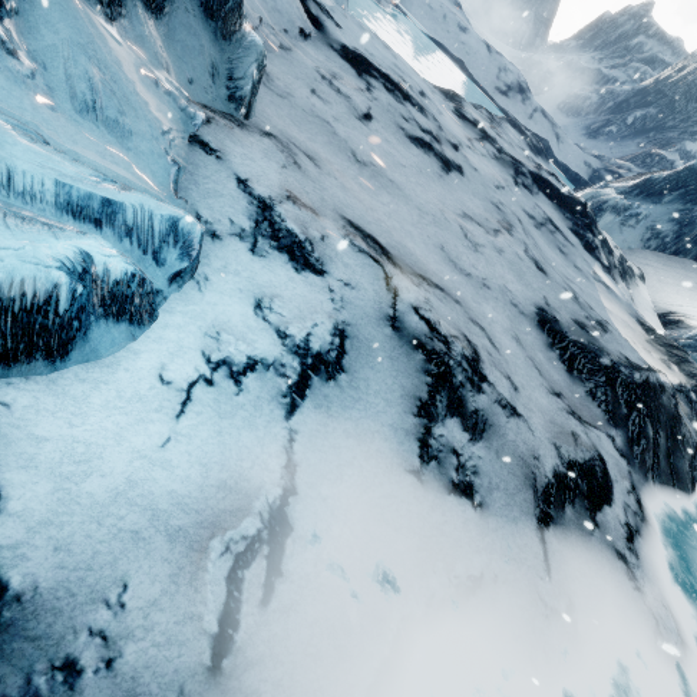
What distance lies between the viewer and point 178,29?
590 cm

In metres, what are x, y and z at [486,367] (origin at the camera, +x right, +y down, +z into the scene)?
(1.99, 0.29, 6.60)

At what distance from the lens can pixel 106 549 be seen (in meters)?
2.61

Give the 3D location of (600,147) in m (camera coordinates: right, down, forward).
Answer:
(33.21, -26.50, 61.46)

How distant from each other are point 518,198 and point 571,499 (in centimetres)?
1315

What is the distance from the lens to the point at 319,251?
5.62 metres

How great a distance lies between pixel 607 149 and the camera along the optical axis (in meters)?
60.8

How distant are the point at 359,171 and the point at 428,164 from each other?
3985 millimetres

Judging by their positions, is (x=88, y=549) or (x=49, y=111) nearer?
(x=88, y=549)

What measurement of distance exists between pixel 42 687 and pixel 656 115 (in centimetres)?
8078

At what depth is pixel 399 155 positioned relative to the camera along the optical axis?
1083 cm

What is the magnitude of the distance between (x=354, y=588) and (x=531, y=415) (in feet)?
13.7

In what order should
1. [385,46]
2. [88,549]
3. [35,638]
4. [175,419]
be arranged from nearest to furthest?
[35,638], [88,549], [175,419], [385,46]

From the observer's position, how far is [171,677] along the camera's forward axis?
2.46 meters

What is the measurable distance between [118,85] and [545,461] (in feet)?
21.9

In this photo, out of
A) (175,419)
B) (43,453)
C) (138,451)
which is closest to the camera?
(43,453)

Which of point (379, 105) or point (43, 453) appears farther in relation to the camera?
point (379, 105)

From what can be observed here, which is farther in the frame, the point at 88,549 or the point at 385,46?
the point at 385,46

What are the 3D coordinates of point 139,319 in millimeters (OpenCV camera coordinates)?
(-1631, -225, 3595)

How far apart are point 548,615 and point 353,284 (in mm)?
4304

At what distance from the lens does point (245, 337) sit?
14.0 feet

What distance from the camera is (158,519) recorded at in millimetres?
2915

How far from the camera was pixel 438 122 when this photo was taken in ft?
47.8
